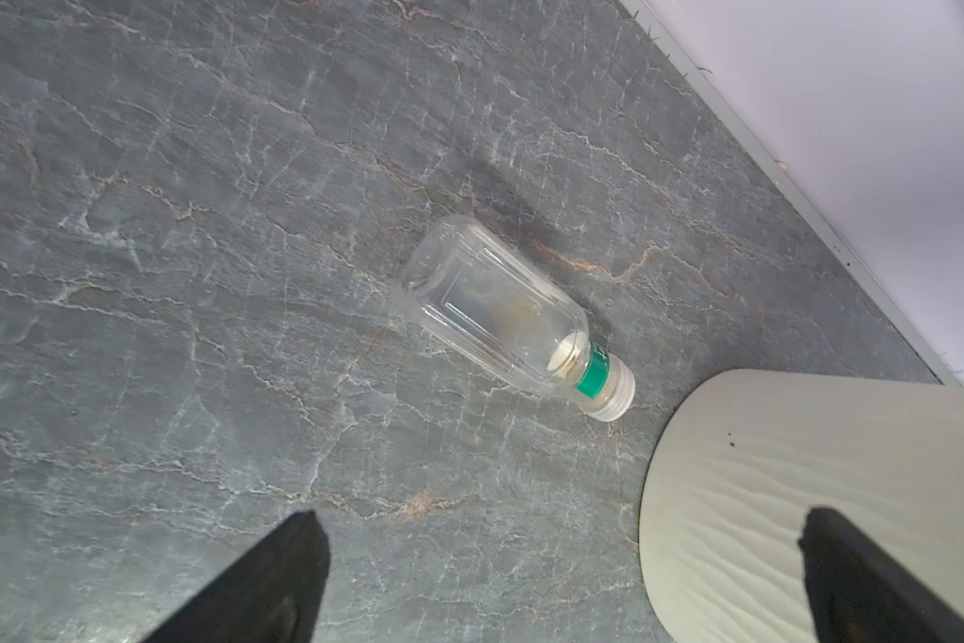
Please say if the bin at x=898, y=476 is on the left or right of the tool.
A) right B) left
A
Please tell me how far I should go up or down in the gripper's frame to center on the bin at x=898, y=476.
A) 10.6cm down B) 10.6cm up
A
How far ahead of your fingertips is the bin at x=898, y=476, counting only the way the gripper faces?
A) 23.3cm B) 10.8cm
B
